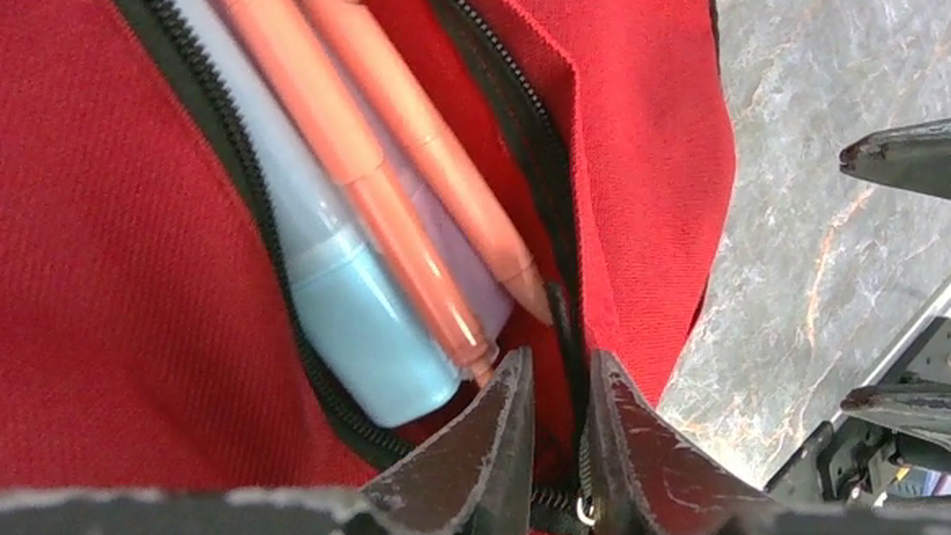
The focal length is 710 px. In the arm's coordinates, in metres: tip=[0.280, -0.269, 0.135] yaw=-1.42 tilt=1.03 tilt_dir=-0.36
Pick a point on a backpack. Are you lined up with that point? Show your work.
Backpack: pixel (90, 358)
Spot straight below the gripper: (552, 363)
Offset right in the picture: about -0.082 m
Offset up in the picture: about 0.008 m
Picture right, in the arm's axes = (cos(yaw), sin(yaw)) = (cos(-1.42), sin(-1.42)) = (0.150, -0.989)
Picture up, in the arm's axes = (-sin(yaw), cos(yaw)) = (0.989, 0.150)
Move = offset right * picture right + offset up * picture up = -0.082 * (0.150, -0.989) + 0.008 * (0.989, 0.150) = (-0.004, 0.082) m
Goal = tip + move = (0.280, -0.269) + (-0.004, 0.082) = (0.276, -0.187) m
Length of the move = sqrt((-0.004)^2 + 0.082^2) = 0.082 m
Lined up (within 0.02 m)? 0.082 >= 0.02, so no
